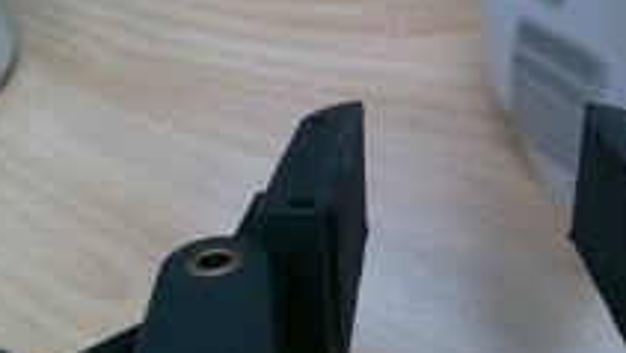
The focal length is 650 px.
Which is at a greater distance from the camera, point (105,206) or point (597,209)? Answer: Point (105,206).
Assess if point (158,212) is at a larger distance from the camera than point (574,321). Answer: Yes.
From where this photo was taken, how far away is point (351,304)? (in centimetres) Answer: 8.8cm.
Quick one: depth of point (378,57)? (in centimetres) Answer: 20.2cm.
